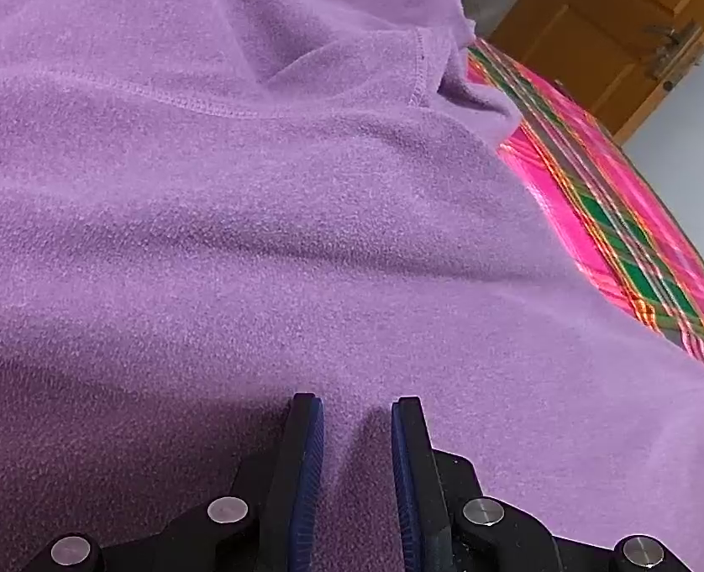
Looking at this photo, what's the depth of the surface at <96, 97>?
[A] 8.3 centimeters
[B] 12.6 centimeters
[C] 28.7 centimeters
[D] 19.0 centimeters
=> B
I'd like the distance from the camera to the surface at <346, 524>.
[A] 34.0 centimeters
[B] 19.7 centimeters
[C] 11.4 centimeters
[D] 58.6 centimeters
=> C
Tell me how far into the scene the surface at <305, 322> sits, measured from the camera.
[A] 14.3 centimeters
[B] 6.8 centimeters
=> A
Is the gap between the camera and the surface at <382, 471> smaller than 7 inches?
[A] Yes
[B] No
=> A
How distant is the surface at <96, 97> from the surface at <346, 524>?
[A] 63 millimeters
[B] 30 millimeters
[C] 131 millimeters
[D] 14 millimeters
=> C
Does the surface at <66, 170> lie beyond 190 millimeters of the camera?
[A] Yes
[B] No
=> B
